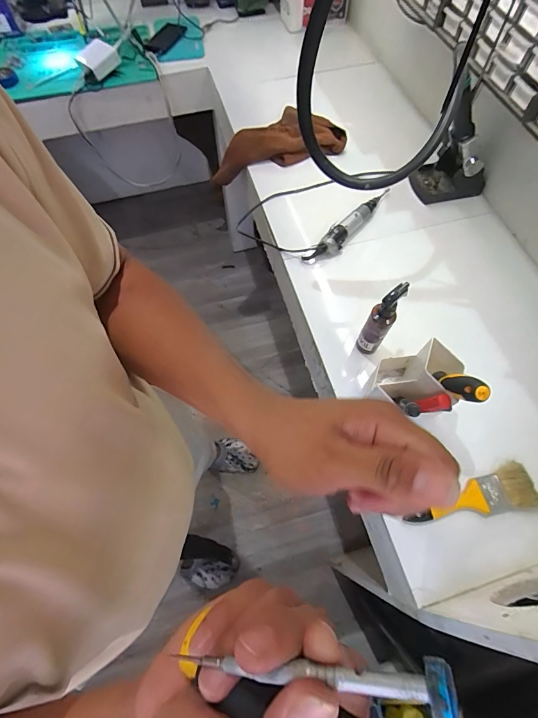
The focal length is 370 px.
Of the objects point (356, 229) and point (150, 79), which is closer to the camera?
point (356, 229)

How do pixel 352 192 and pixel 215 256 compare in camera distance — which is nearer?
pixel 352 192

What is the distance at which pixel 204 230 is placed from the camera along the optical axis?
1692 millimetres

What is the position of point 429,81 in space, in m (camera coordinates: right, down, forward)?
(0.364, -0.628, 0.800)

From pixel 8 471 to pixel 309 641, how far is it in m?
0.150

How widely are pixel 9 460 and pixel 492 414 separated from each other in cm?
65.1

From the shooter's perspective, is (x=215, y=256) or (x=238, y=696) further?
(x=215, y=256)

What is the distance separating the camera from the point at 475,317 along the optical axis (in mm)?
658

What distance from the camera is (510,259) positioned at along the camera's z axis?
699mm

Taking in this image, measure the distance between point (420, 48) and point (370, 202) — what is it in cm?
33.2

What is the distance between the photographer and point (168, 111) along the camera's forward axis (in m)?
1.011

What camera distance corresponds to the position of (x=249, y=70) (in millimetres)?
986

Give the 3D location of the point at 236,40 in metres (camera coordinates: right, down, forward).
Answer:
(-0.089, -0.903, 0.995)

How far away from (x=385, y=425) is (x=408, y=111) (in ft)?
3.268

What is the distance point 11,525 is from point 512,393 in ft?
2.250

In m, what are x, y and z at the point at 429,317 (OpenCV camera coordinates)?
(0.296, -0.080, 0.671)

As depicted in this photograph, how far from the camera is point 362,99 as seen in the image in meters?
0.974

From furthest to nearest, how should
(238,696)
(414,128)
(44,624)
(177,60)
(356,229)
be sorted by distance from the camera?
(177,60) > (414,128) > (356,229) > (44,624) > (238,696)

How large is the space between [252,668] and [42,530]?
12.1 cm

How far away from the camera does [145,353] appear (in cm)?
32.0

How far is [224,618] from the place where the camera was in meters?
0.192

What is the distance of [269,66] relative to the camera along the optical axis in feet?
3.214

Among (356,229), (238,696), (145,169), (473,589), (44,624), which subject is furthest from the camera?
(145,169)
